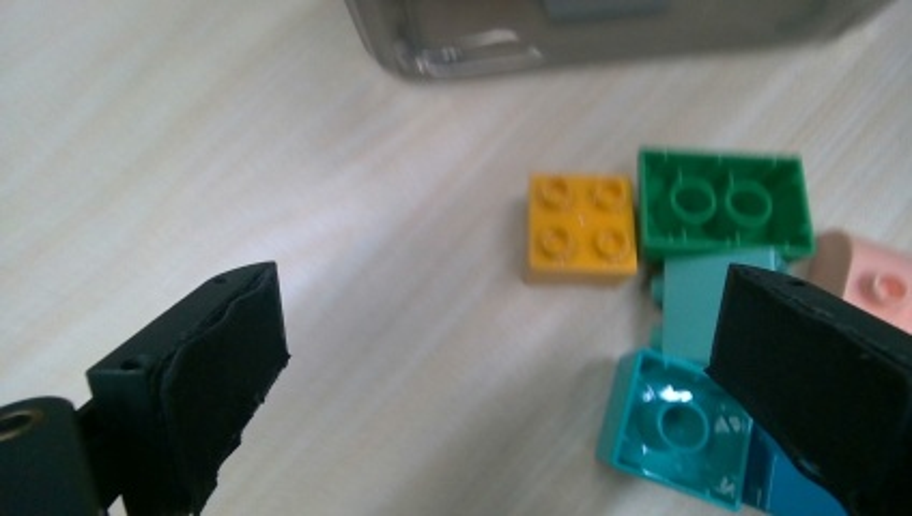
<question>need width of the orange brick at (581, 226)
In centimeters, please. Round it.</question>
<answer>3 cm</answer>
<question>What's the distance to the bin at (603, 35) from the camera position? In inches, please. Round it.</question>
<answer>7 in</answer>
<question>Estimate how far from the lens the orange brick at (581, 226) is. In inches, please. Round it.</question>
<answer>6 in</answer>
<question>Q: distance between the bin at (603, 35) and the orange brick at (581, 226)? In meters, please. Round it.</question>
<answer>0.09 m</answer>
